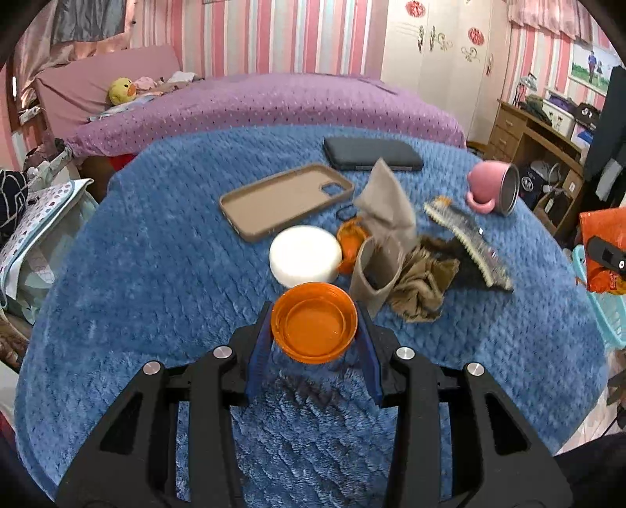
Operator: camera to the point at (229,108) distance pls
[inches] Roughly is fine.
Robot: Depth: 31 inches.
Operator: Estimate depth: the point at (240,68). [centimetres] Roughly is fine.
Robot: 205 centimetres from the camera.
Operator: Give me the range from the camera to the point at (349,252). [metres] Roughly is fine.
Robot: The camera is 0.19 metres from the point at (349,252).
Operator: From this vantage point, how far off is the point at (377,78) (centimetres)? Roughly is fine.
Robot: It's roughly 183 centimetres from the lens.
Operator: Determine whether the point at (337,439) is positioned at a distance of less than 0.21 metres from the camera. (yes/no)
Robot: Yes.
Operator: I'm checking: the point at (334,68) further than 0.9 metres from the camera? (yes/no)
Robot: Yes.
